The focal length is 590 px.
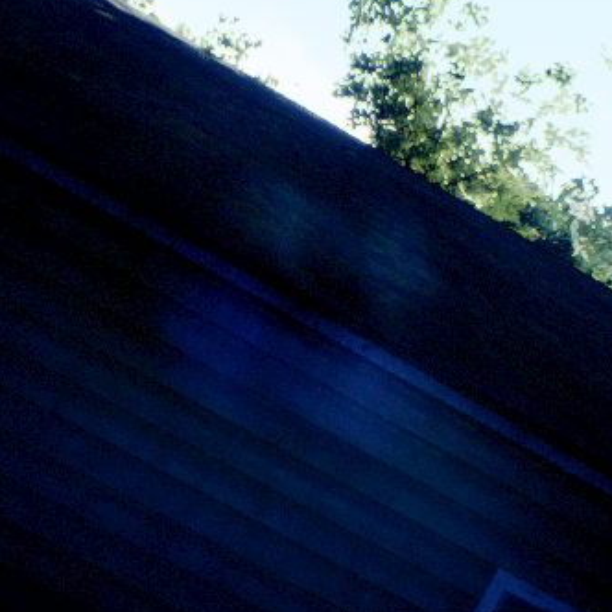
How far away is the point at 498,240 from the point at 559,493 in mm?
3823

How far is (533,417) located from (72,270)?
8.74ft

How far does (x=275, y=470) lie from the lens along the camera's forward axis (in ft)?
11.9

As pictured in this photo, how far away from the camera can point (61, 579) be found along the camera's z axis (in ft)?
11.8

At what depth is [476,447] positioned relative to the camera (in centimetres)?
366

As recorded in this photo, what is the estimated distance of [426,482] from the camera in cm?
366

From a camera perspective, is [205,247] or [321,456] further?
[321,456]

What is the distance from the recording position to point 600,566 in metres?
3.73

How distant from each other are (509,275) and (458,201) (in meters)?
3.65

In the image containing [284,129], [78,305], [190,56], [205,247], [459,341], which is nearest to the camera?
[205,247]

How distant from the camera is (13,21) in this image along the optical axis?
3.69 meters

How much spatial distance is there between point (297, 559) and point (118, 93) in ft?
9.85

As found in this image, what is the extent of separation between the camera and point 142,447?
3.59 m

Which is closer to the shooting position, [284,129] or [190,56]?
[284,129]

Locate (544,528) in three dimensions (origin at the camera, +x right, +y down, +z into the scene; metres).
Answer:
(1.50, 1.40, 3.70)

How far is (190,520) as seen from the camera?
362cm

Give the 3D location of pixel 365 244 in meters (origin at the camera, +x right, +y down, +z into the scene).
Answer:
(0.34, -0.35, 3.37)

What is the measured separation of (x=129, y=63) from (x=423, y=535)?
3954 millimetres

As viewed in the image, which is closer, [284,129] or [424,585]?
[424,585]

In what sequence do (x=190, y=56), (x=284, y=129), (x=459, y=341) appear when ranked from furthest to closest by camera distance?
(x=190, y=56) → (x=284, y=129) → (x=459, y=341)

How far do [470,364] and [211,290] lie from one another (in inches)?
66.7

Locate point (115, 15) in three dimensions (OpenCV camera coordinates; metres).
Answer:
(-2.13, -3.25, 6.61)

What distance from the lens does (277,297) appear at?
7.71 ft
